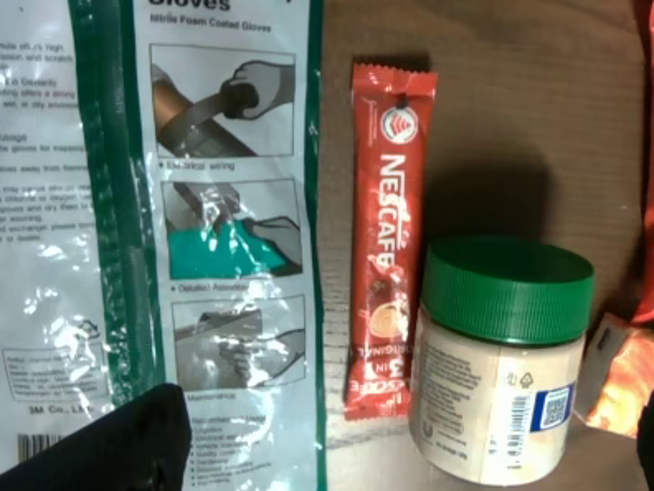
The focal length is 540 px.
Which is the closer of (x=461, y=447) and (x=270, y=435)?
(x=461, y=447)

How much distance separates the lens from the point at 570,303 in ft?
0.583

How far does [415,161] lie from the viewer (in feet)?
0.699

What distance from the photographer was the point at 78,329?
8.61 inches

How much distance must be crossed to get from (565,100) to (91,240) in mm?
199

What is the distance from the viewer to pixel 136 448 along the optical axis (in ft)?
0.289

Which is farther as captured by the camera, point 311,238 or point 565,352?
point 311,238

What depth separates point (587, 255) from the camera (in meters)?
0.243

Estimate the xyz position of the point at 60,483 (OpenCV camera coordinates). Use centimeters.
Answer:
(-3.2, 2.9, 7.2)

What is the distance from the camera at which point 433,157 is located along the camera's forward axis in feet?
0.735

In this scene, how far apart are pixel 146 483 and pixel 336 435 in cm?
17.8

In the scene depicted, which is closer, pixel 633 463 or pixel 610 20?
pixel 610 20

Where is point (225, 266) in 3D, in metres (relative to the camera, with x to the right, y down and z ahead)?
(-0.038, 0.008, 0.215)

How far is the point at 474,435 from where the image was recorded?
19.1 centimetres

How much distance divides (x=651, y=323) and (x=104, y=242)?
255 millimetres

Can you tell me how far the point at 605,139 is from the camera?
0.227 meters

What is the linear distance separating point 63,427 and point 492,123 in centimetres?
21.2

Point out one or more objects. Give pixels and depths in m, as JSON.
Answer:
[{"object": "green-lidded jar", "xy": [502, 361], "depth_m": 0.181}]
